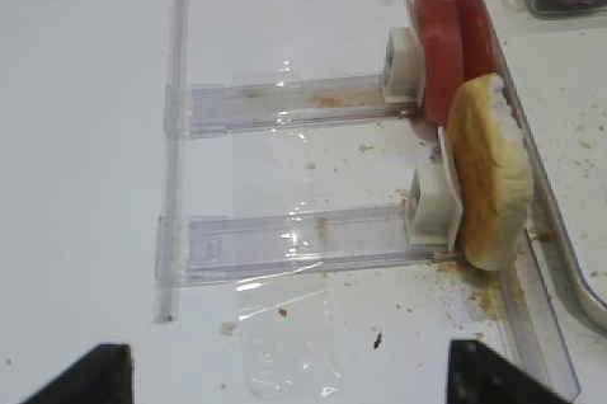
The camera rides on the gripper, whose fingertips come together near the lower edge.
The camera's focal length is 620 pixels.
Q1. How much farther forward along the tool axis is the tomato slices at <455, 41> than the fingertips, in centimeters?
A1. 22.4 cm from the fingertips.

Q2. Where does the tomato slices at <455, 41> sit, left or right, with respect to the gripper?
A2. Hmm, right.

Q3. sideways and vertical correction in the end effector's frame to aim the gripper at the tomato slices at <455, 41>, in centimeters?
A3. It's 8.7 cm to the right and 4.9 cm up in the gripper's frame.

